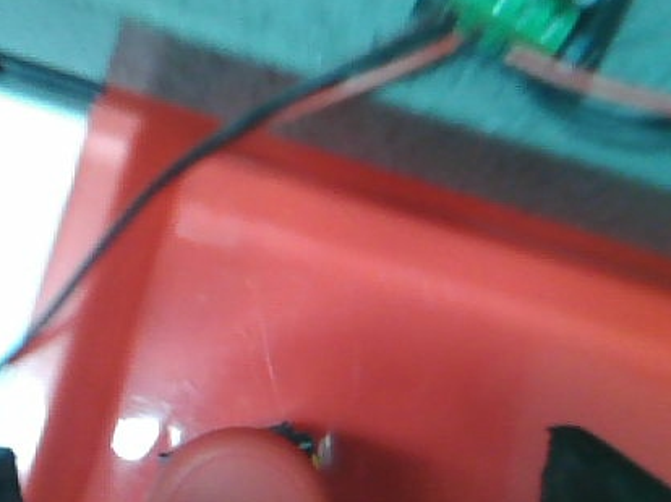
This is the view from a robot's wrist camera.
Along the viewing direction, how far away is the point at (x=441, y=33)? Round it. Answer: approximately 15 centimeters
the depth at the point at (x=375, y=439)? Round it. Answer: approximately 24 centimeters
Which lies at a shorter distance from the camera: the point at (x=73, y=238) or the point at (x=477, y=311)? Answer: the point at (x=73, y=238)
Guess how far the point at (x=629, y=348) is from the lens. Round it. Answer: approximately 25 centimeters
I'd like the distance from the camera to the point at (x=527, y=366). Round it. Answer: approximately 25 centimeters
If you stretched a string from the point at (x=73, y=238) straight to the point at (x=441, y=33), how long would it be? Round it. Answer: approximately 11 centimeters
